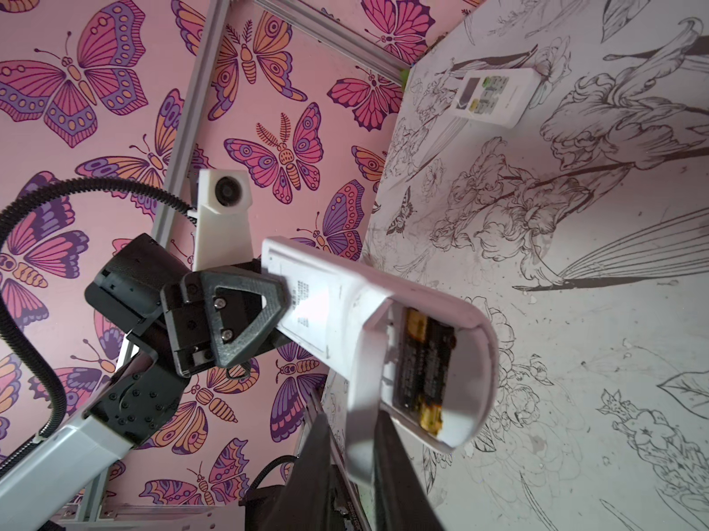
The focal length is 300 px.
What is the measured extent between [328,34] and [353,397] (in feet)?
2.375

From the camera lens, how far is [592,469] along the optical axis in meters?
0.199

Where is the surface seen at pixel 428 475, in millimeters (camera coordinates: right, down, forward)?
(79, 211, 327)

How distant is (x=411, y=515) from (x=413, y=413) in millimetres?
59

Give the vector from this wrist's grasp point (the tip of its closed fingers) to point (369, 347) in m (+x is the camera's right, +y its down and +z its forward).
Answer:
(0.007, -0.026, -0.009)

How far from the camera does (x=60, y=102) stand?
505mm

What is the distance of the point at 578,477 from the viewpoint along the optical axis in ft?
0.671

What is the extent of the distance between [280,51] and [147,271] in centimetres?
54.8

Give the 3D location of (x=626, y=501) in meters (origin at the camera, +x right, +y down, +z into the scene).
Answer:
(0.160, 0.130, 0.181)

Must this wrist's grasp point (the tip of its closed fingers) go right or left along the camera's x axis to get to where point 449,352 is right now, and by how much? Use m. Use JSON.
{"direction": "right", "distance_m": 0.035}

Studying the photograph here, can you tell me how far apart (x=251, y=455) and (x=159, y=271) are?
59.1 centimetres

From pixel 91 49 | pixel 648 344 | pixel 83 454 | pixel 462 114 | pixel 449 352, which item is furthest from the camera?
pixel 91 49

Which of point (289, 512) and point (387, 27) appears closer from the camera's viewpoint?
point (289, 512)

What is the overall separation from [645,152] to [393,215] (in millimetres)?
359

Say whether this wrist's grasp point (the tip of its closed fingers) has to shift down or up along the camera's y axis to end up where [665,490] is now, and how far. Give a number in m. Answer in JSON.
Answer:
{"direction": "down", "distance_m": 0.066}

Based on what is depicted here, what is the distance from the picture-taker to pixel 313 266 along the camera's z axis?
0.153 meters

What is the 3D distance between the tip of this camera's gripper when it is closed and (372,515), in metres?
0.402

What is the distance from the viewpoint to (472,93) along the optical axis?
0.381m

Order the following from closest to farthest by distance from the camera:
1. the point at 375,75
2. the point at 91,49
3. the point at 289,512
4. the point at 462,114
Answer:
the point at 289,512 < the point at 462,114 < the point at 91,49 < the point at 375,75

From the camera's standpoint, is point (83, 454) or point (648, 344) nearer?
point (648, 344)

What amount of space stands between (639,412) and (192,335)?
0.288 metres

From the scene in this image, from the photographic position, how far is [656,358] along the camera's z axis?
7.19 inches

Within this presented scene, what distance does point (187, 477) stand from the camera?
2.133ft

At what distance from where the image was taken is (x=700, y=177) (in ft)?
0.598

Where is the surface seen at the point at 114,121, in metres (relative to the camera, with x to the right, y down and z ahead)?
(-0.437, -0.247, 0.533)

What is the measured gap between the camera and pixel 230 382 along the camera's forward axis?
0.655 metres

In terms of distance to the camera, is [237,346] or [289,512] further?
[237,346]
